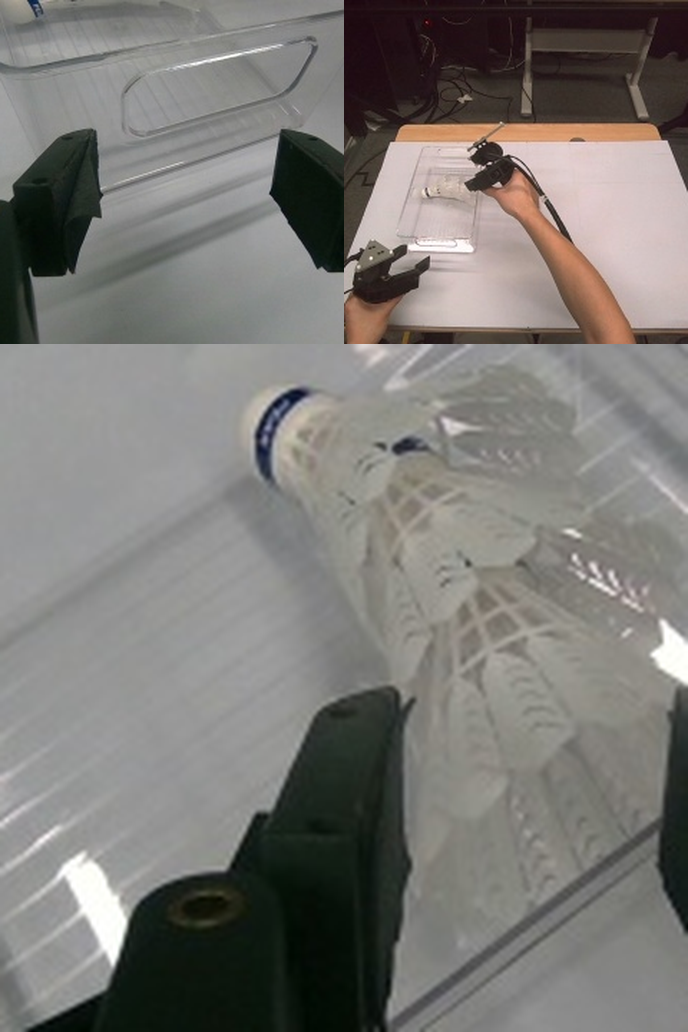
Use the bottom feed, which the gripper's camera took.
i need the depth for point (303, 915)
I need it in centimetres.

Roughly 7.7 centimetres from the viewpoint.

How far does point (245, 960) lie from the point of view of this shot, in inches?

Approximately 2.6 inches.

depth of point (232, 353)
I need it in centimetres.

Its depth is about 27.0 centimetres.

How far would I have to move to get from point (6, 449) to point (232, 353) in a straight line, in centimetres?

Just about 7.0 centimetres.

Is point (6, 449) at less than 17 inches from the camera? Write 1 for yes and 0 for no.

1

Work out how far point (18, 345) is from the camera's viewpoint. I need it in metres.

The camera is 0.292 metres from point (18, 345).

